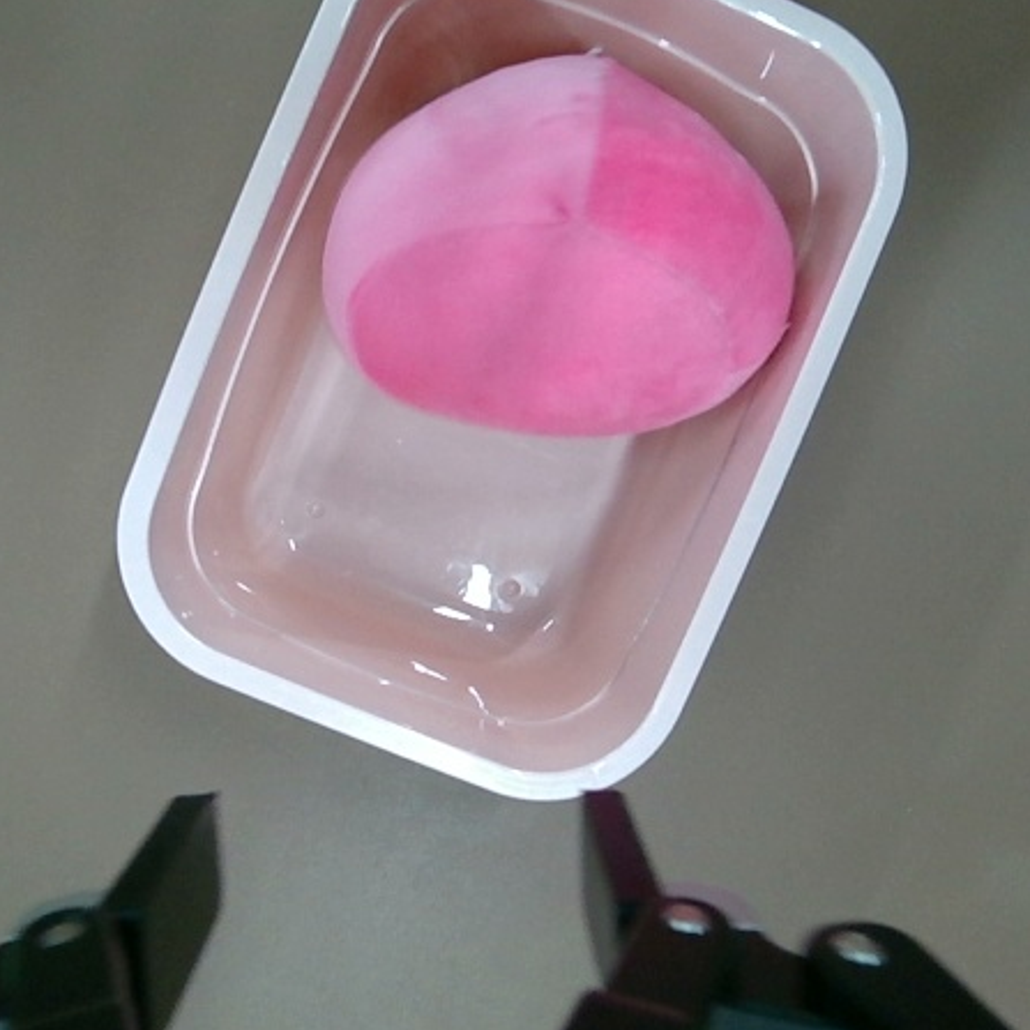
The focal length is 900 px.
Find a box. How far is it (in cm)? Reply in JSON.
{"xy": [494, 604], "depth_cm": 46.7}
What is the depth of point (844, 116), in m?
0.344
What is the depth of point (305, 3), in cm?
45.6
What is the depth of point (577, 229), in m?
0.319
